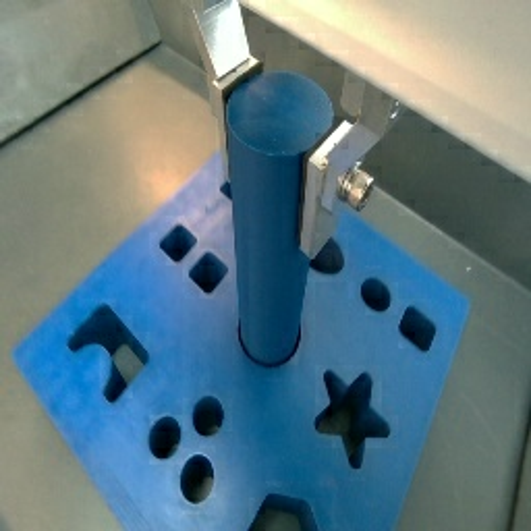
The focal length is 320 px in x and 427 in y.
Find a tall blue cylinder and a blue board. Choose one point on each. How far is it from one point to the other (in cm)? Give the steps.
Tall blue cylinder: pixel (274, 119), depth ≈ 11.1 cm
Blue board: pixel (166, 285), depth ≈ 23.8 cm
Offset in the image plane ≈ 8.8 cm
Depth offset = 23.8 - 11.1 = 12.7 cm
Distance = √(offset in the image plane² + depth offset²) = √(8.8² + 12.7²) = 15.5 cm
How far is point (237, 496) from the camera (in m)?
0.18
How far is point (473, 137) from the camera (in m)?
0.07
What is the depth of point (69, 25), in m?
0.39
